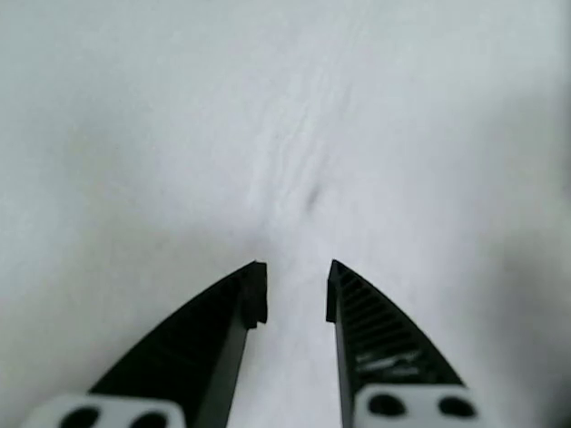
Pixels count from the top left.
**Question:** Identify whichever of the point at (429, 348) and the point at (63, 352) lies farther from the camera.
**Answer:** the point at (63, 352)

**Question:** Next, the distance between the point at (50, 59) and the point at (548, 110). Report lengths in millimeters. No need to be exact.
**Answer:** ~246 mm

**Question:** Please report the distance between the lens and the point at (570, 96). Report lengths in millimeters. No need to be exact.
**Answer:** ~189 mm

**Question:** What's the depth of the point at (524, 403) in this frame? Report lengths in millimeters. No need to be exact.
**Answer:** ~144 mm

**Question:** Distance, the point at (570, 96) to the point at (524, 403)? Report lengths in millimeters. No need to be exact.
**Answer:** ~138 mm

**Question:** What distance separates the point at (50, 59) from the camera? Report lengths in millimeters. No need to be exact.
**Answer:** ~214 mm

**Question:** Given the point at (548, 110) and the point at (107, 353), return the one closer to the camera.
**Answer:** the point at (107, 353)

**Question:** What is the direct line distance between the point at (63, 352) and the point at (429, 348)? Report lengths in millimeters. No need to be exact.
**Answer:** ~137 mm

